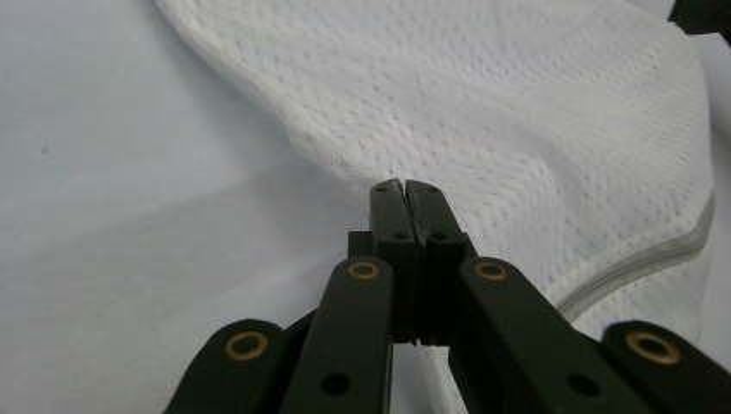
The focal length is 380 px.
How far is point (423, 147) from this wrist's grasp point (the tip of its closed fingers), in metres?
0.053

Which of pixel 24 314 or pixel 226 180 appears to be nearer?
pixel 24 314

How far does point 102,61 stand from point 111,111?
1.9 centimetres

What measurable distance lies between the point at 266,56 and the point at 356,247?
0.267ft

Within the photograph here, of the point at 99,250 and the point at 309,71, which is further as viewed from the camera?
the point at 309,71

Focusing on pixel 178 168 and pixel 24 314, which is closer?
pixel 24 314

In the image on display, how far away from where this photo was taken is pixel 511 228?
0.519 ft

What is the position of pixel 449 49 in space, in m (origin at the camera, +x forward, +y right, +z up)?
(0.183, 0.041, 0.078)

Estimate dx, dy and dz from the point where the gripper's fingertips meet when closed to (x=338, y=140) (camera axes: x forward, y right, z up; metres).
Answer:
(0.019, -0.019, 0.025)

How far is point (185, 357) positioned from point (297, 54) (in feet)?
0.354

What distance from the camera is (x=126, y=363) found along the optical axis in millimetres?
100

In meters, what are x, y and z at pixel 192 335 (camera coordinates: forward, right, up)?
(0.108, -0.050, -0.037)

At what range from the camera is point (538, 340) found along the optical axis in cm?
5.7

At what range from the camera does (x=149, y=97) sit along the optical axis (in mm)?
124

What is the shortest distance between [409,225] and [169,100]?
9.5cm

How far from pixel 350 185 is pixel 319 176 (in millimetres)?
13

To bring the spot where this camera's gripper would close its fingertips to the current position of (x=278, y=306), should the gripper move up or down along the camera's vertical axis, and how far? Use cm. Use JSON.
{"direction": "down", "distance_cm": 3.0}

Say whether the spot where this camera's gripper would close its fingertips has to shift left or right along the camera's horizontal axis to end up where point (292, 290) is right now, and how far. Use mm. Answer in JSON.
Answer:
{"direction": "left", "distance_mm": 34}

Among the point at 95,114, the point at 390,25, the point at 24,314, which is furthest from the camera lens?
the point at 390,25

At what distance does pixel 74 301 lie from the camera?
0.326 feet

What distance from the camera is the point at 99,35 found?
124mm

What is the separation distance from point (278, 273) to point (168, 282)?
0.107ft

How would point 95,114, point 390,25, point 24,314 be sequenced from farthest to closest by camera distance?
1. point 390,25
2. point 95,114
3. point 24,314

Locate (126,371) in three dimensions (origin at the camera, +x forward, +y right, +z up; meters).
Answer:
(0.099, -0.064, -0.044)

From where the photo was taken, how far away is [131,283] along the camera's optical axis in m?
0.106

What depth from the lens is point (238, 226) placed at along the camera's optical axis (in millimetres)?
123

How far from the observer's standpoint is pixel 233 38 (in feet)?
0.412
